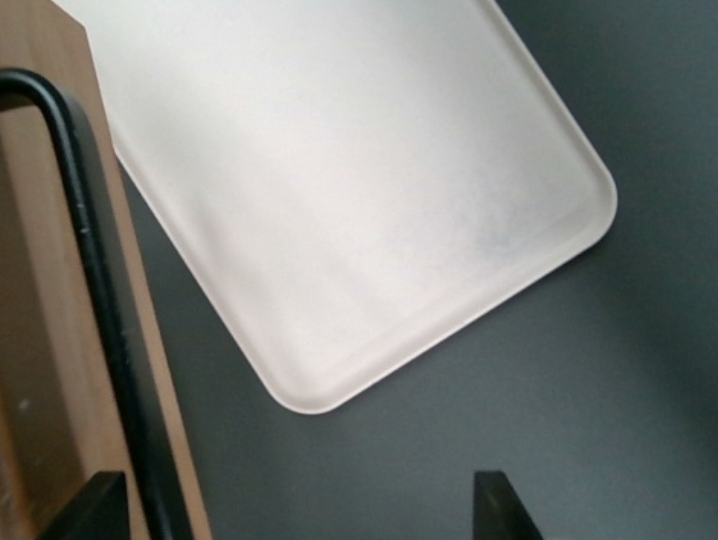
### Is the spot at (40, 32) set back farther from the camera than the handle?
Yes.

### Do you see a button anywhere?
No.

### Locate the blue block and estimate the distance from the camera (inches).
I don't see any blue block in this image.

